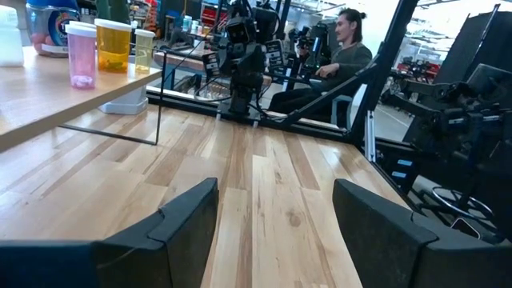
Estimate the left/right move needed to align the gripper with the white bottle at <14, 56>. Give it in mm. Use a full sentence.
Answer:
Relative to the jaws, the side-to-side position of the white bottle at <14, 56> is 290 mm left.
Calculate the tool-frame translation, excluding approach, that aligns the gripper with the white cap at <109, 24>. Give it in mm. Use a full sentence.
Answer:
To center the white cap at <109, 24> on the tool axis, the gripper moves 208 mm left and 91 mm up.
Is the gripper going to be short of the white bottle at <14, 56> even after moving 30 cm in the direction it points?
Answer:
No
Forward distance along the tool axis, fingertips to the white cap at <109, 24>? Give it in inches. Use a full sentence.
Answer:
Along the gripper's pointing direction, the white cap at <109, 24> lies ahead of the fingertips by 11 in.
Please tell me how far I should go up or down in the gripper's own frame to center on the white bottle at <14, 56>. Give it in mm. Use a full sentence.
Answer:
The TCP, moving up or down in the end effector's frame to center on the white bottle at <14, 56>, needs to go 52 mm up.
